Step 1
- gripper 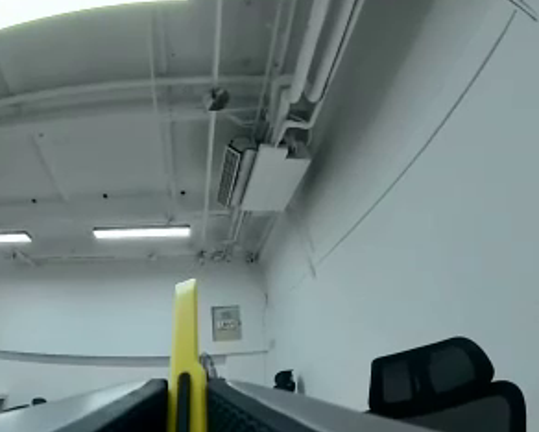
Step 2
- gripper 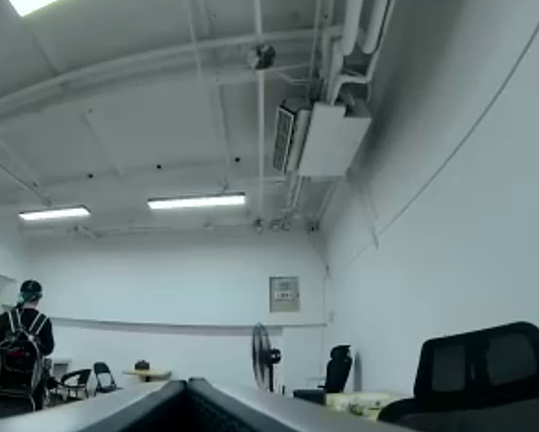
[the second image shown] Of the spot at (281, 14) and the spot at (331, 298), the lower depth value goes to the spot at (281, 14).
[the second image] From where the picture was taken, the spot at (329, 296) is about 4.50 meters away.
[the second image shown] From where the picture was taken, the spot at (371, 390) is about 2.74 meters away.
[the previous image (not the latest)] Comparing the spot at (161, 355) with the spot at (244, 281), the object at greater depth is the spot at (244, 281).
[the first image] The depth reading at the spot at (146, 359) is 3.74 meters.
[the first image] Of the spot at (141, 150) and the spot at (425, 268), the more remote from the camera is the spot at (141, 150).
